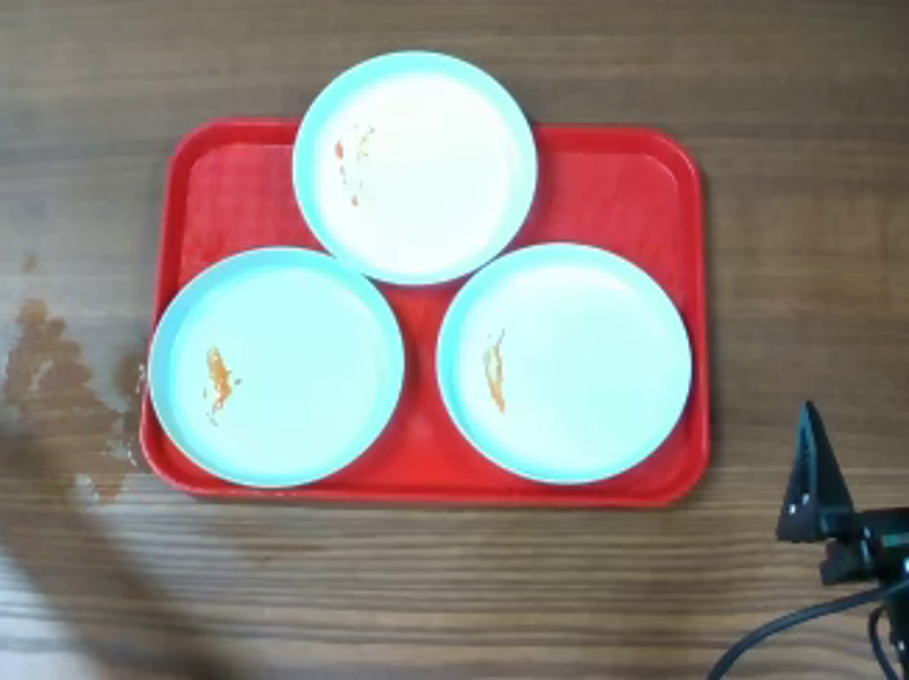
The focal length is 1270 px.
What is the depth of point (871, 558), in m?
0.677
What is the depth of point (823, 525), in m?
0.680
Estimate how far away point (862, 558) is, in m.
0.676
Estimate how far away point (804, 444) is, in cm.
73.4
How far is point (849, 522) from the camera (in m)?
0.681
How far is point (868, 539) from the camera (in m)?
0.675
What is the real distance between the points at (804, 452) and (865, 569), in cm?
7.4
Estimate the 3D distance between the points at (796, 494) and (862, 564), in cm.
6.1
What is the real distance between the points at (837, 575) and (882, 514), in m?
0.050
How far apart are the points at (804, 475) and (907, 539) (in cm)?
7.6
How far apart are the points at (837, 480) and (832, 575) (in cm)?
6.1
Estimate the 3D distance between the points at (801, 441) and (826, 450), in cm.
2.9
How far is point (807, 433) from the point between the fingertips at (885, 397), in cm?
5.8
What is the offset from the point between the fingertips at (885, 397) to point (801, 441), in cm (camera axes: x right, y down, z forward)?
-5.1, 2.6, -0.9
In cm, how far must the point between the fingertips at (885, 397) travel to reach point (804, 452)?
6.0
